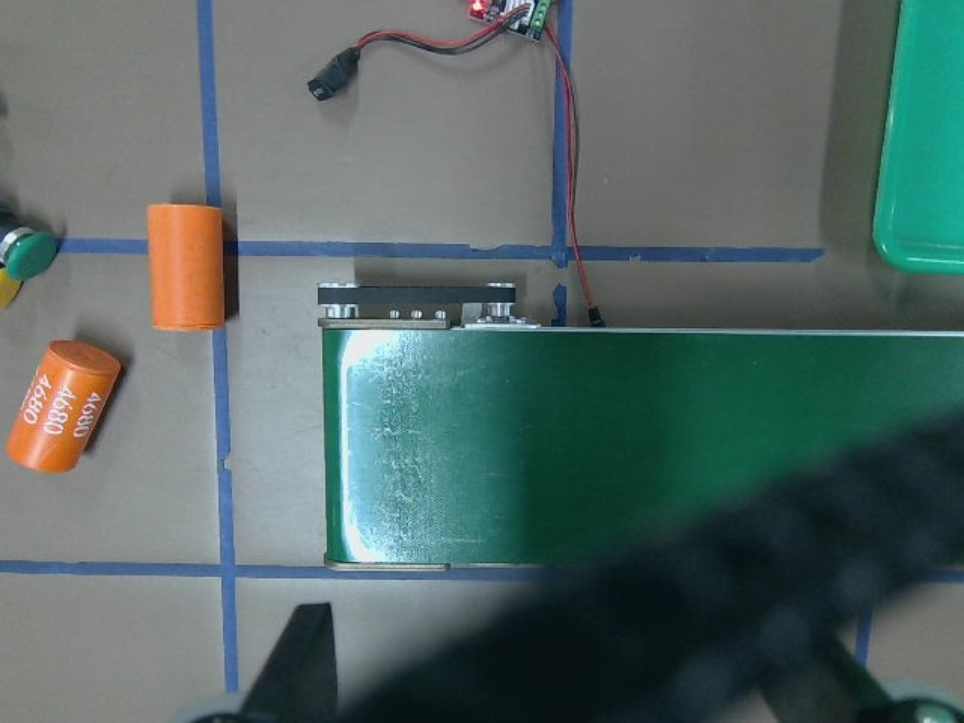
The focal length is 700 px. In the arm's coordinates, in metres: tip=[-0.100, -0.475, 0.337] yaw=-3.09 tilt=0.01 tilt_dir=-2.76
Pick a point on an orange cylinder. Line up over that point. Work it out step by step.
Orange cylinder: at (76, 377)
Going straight down, the gripper lands at: (503, 409)
Gap right in the picture ≈ -0.280 m
Gap up in the picture ≈ 0.023 m
Picture right, in the arm's axes = (cos(yaw), sin(yaw)) = (cos(-3.09), sin(-3.09)) = (-0.999, -0.052)
Picture up, in the arm's axes = (-sin(yaw), cos(yaw)) = (0.052, -0.999)
Move = gap right × picture right + gap up × picture up = -0.280 × (-0.999, -0.052) + 0.023 × (0.052, -0.999) = (0.281, -0.008) m
Goal = tip + move = (-0.100, -0.475) + (0.281, -0.008) = (0.181, -0.483) m
Distance to move = √(0.281² + (-0.008)²) = 0.281 m
Lined up before moving (within 0.02 m)? 0.281 ≥ 0.02, so no
